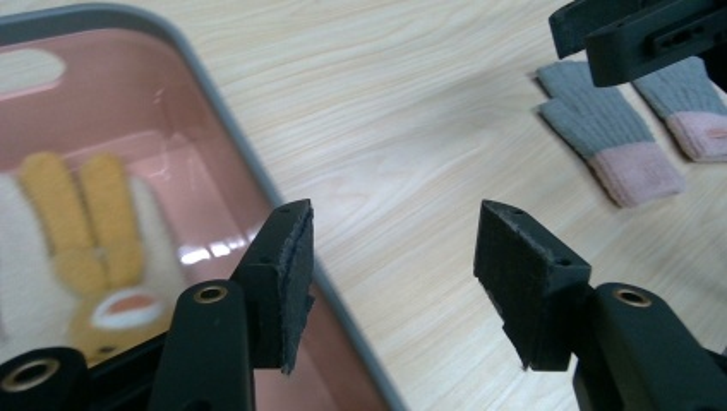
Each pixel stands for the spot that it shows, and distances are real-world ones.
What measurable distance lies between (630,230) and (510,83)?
16.6cm

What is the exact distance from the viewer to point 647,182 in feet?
1.00

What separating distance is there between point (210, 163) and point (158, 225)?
48mm

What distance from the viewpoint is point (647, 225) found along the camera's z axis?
30.9 centimetres

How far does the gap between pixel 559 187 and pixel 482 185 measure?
0.07m

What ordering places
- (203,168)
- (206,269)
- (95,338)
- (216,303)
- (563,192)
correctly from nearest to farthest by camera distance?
(216,303) → (95,338) → (206,269) → (203,168) → (563,192)

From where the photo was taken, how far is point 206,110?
0.18 m

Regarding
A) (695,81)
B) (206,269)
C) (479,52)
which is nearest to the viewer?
(206,269)

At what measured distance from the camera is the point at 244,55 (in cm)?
30.0

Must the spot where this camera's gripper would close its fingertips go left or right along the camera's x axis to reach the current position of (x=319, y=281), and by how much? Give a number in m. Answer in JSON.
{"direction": "left", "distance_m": 0.026}

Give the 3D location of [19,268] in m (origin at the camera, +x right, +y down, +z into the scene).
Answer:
(-0.158, 0.029, 0.169)

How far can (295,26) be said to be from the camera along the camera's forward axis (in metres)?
0.33

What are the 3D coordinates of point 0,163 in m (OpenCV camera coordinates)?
(-0.205, -0.024, 0.209)

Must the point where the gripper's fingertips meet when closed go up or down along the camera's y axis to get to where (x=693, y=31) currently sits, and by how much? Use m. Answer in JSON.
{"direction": "up", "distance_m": 0.072}

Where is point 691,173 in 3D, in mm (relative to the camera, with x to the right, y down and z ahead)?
(311, -30, 349)

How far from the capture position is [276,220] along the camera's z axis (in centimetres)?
9.0

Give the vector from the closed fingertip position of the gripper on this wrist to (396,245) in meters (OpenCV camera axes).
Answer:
(0.013, 0.020, 0.140)

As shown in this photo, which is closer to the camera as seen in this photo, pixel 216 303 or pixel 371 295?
pixel 216 303

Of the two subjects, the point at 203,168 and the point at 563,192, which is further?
the point at 563,192

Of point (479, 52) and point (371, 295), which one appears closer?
point (371, 295)

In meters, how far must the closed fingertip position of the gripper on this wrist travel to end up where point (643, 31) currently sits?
0.12

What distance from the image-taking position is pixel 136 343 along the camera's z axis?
0.15 m

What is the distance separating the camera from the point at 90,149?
0.757ft

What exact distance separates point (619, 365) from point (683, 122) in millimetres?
421

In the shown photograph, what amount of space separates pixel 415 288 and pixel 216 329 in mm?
197

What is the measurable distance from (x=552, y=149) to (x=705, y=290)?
6.25 inches

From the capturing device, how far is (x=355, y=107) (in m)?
0.30
